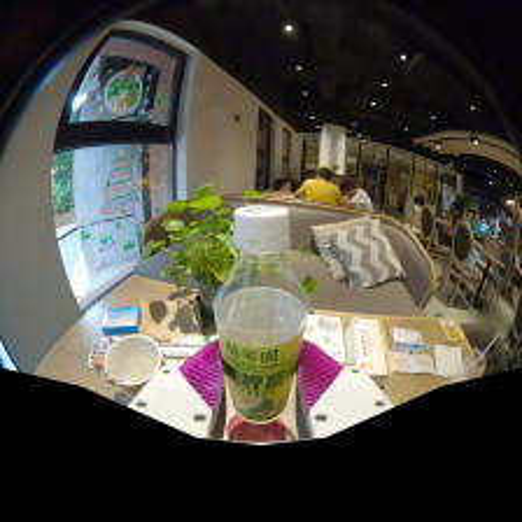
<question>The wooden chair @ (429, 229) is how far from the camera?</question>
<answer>203 cm</answer>
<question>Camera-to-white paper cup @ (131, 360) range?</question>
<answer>22 cm</answer>
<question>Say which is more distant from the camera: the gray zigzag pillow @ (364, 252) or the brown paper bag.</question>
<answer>The gray zigzag pillow</answer>
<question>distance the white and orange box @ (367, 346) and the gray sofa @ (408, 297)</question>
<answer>86 cm</answer>
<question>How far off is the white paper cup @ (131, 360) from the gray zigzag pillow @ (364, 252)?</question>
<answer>115 cm</answer>
